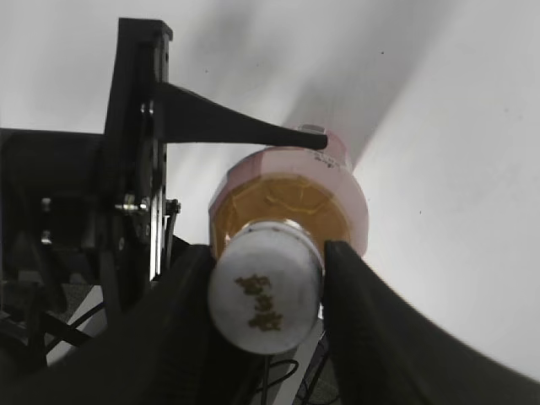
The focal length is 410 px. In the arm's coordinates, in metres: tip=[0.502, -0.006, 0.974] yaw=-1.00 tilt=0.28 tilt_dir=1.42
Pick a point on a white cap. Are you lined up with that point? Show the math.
White cap: at (267, 276)
Going straight down, the gripper lands at: (267, 273)
Offset right in the picture ≈ 0.004 m
Offset up in the picture ≈ 0.009 m
Picture right, in the arm's axes = (cos(yaw), sin(yaw)) = (cos(-1.00), sin(-1.00)) = (0.540, -0.841)
Picture up, in the arm's axes = (-sin(yaw), cos(yaw)) = (0.841, 0.540)
Move = offset right × picture right + offset up × picture up = 0.004 × (0.540, -0.841) + 0.009 × (0.841, 0.540) = (0.010, 0.001) m
Goal = tip + move = (0.502, -0.006) + (0.010, 0.001) = (0.512, -0.005) m
Distance to move = √(0.010² + 0.001²) = 0.010 m
Lined up (within 0.02 m)? 0.010 < 0.02, so yes
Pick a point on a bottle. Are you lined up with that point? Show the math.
Bottle: at (288, 200)
Going straight down, the gripper lands at: (267, 273)
Offset right in the picture ≈ 0.003 m
Offset up in the picture ≈ 0.017 m
Picture right, in the arm's axes = (cos(yaw), sin(yaw)) = (cos(-1.00), sin(-1.00)) = (0.540, -0.841)
Picture up, in the arm's axes = (-sin(yaw), cos(yaw)) = (0.841, 0.540)
Move = offset right × picture right + offset up × picture up = 0.003 × (0.540, -0.841) + 0.017 × (0.841, 0.540) = (0.016, 0.007) m
Goal = tip + move = (0.502, -0.006) + (0.016, 0.007) = (0.518, 0.001) m
Distance to move = √(0.016² + 0.007²) = 0.017 m
Lined up (within 0.02 m)? 0.017 < 0.02, so yes
